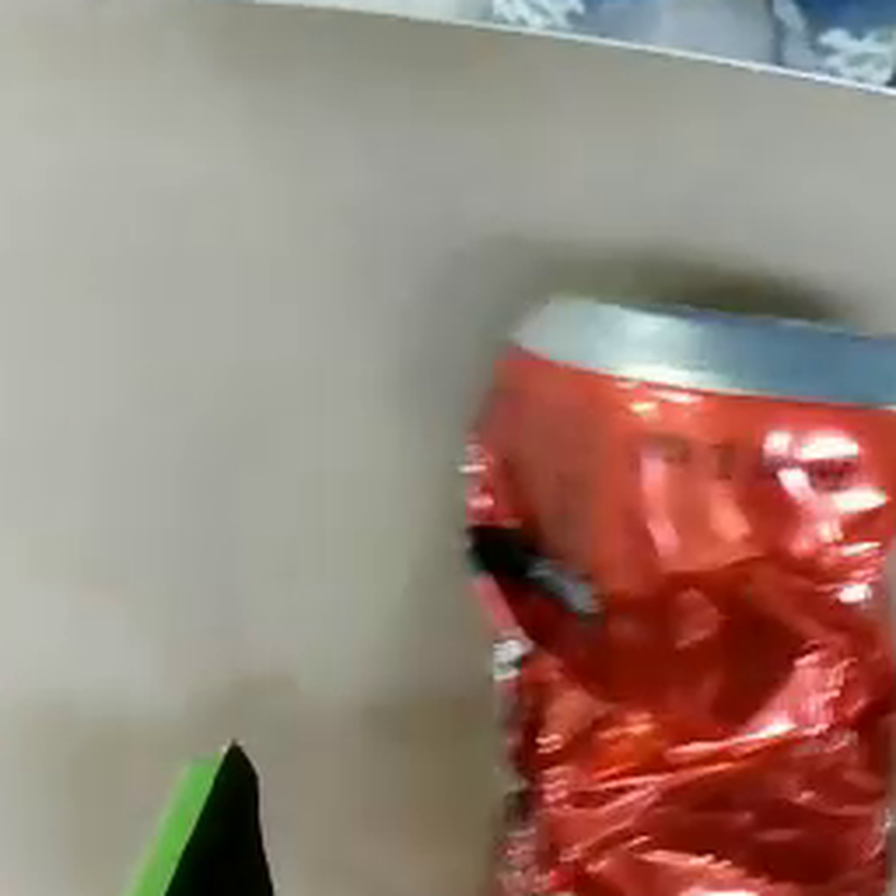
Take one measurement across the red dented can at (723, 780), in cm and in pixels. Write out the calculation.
Actual span ≈ 4.2 cm
Edges: (512, 761), (895, 797)
Span in pixels = √((895 - 512)² + (797 - 761)²) = 385 px
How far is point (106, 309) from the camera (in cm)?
13.2
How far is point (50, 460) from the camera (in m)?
0.133
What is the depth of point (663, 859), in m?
0.127
